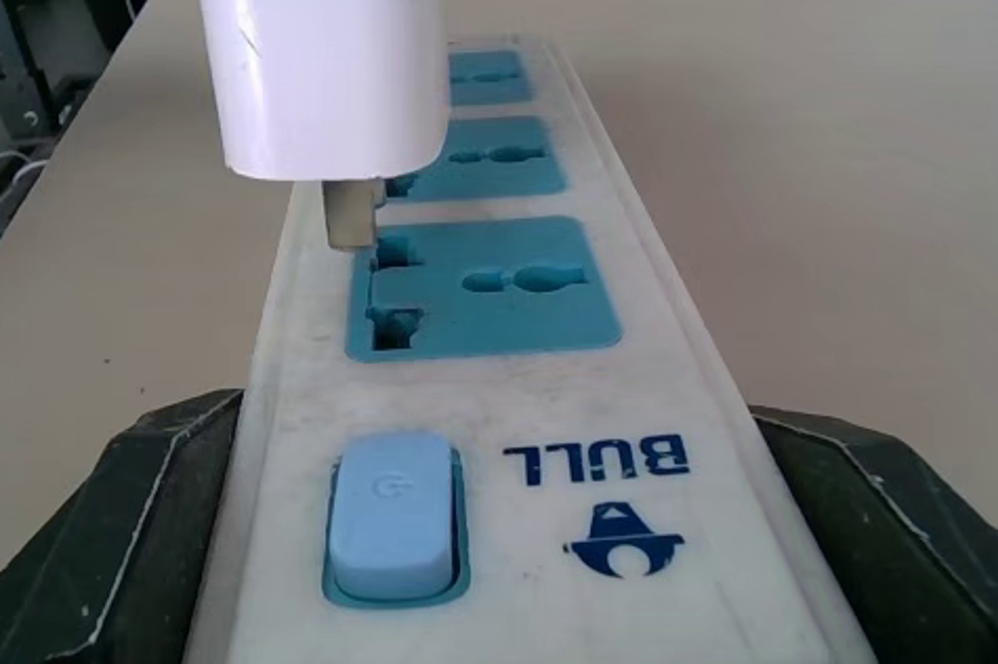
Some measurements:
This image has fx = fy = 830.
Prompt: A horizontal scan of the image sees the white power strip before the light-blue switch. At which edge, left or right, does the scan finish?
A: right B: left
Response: B

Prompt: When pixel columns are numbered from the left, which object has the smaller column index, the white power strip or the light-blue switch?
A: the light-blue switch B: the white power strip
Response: A

